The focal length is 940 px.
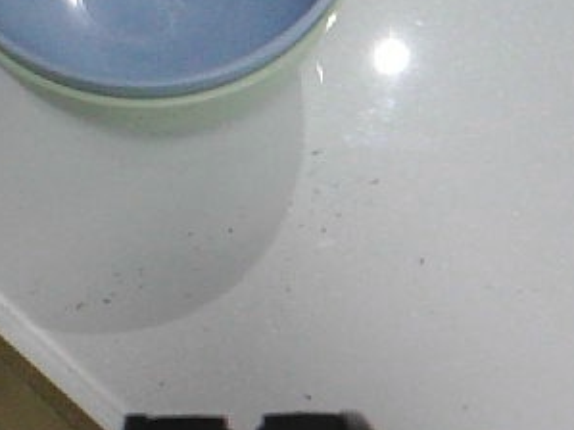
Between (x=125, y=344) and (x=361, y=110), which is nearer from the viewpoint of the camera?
(x=125, y=344)

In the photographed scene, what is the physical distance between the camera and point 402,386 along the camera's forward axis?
12.15 inches

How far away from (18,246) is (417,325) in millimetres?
137

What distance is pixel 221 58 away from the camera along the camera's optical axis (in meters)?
0.329

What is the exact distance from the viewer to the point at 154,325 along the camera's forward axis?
31.0cm

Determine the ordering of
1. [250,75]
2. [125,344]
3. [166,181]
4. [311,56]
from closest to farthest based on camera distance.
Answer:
[250,75]
[125,344]
[166,181]
[311,56]

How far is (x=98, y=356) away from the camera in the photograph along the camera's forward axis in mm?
304

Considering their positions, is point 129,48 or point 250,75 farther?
point 129,48

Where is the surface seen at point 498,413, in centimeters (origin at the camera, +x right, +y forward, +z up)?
(6.7, 30.7, -6.4)

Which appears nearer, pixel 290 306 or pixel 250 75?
pixel 250 75

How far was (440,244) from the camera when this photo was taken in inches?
12.92

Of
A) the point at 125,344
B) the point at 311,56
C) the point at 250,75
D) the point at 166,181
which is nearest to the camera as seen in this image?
the point at 250,75

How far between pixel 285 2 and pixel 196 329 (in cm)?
11.6

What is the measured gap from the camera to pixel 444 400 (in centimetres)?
30.8

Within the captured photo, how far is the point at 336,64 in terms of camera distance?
353 millimetres

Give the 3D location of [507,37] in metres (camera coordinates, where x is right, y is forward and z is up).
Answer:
(0.082, 0.362, 0.066)

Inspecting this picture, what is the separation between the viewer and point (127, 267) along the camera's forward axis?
31.7 centimetres

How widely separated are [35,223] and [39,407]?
2.445 ft

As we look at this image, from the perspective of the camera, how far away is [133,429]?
0.354 feet

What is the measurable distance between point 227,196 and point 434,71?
92 mm

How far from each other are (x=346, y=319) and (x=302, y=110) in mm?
80

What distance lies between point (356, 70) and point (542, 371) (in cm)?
12.5

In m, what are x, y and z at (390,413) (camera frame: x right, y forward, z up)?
(0.033, 0.305, -0.064)
